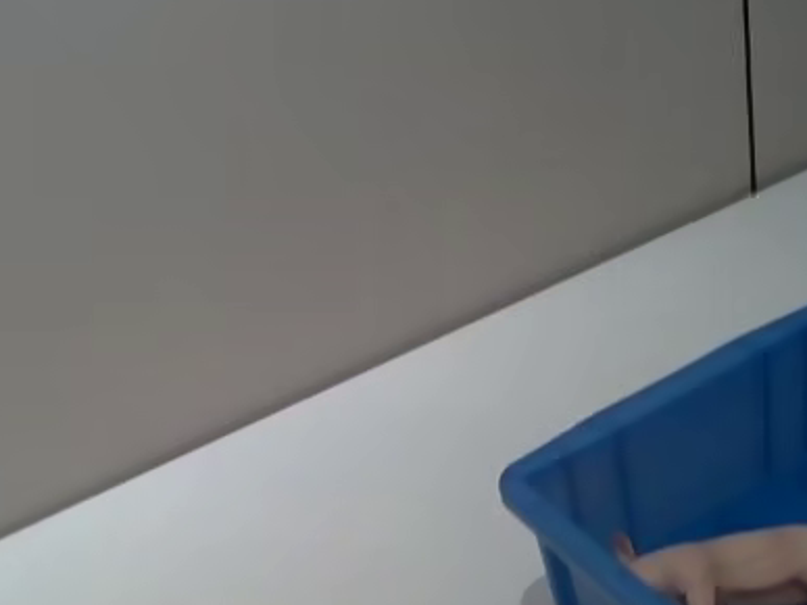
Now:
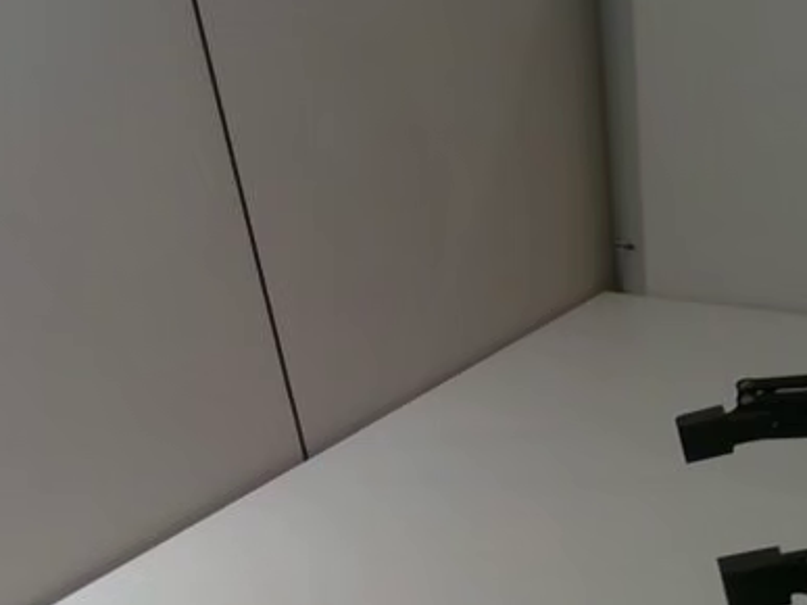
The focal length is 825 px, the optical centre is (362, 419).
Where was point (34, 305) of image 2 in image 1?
out of view
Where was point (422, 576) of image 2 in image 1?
out of view
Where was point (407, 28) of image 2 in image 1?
out of view
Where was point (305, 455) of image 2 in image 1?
[754, 188]
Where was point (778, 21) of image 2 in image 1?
out of view
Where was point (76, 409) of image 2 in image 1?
[542, 115]
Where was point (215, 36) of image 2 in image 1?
out of view
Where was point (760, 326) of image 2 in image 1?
out of view
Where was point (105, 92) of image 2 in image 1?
out of view
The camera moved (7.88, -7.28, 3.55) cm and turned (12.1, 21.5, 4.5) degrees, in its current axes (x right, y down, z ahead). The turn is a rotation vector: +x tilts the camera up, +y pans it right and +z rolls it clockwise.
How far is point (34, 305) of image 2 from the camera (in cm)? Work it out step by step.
Same point in image 1: out of view, so can't triangulate
Depth by eye ≈ 48.8 cm
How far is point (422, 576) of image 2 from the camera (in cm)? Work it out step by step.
Same point in image 1: out of view, so can't triangulate
Depth by eye ≈ 48.9 cm
